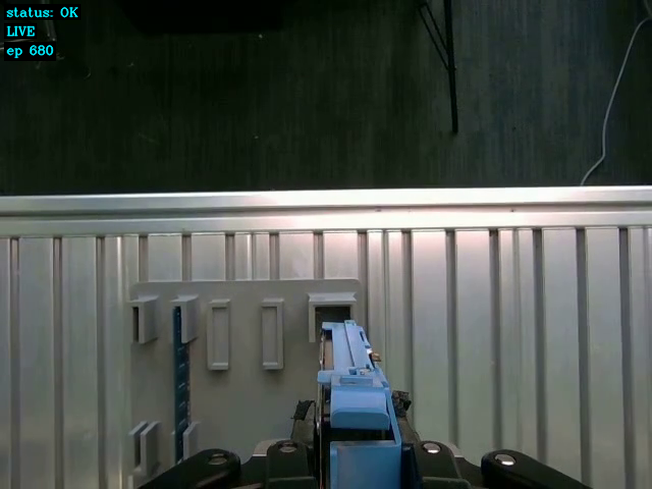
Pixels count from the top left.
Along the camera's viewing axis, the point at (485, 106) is 119.3 cm out.
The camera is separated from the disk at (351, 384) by 14.5 cm.
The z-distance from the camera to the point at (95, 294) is 36.1 cm.
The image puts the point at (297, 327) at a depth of 35.1 cm.
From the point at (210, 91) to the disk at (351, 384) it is 121.4 cm.
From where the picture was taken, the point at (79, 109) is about 118.4 cm away.
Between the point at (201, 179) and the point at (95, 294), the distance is 87.4 cm.
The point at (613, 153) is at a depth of 120.0 cm.
